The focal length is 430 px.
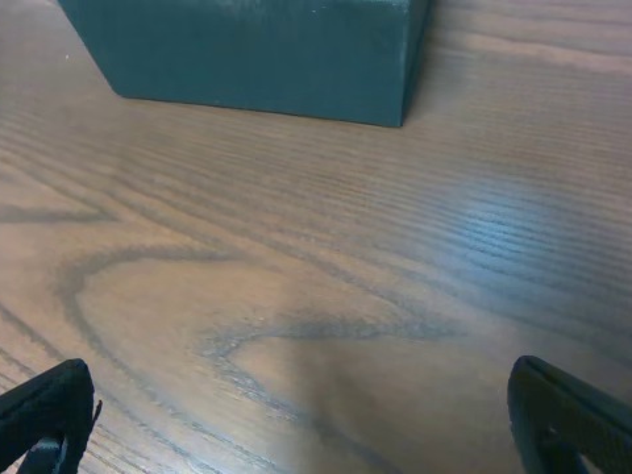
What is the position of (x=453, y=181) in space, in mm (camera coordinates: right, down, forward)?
(73, -30, 230)

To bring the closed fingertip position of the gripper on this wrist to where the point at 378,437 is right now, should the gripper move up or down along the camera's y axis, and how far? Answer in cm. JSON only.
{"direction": "down", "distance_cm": 4.6}

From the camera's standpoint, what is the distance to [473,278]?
20.1cm

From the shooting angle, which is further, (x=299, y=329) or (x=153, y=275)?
(x=153, y=275)

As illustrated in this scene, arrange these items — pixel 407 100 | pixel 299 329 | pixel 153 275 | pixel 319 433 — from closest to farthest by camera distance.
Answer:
pixel 319 433 → pixel 299 329 → pixel 153 275 → pixel 407 100

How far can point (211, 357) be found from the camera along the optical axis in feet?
0.64

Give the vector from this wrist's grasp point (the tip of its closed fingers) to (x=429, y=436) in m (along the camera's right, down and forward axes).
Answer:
(0.050, 0.044, 0.075)

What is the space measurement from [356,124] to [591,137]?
4.97 inches

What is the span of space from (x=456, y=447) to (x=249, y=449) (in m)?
0.08

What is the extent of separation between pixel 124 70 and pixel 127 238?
4.62 inches

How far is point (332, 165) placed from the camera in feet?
0.80

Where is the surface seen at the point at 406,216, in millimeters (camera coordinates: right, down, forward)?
(46, -10, 222)

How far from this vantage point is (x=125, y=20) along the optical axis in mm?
230

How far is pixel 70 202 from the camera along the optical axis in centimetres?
25.5

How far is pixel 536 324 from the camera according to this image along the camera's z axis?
7.38 inches

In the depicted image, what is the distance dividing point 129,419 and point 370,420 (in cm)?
10.6

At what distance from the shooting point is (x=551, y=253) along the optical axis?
0.20 m

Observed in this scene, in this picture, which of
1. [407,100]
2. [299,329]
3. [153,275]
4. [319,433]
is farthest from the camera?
[407,100]

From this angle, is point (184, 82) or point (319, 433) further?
point (184, 82)

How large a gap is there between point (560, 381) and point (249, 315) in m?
0.15

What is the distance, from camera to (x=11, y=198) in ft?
0.86

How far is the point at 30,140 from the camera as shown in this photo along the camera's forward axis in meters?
0.29

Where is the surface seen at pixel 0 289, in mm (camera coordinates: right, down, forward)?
(-177, 29, 229)

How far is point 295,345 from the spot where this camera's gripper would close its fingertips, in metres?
0.10

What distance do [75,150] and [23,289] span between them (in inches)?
3.96

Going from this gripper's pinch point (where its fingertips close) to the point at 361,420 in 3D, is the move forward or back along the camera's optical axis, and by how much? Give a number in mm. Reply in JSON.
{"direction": "forward", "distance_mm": 81}
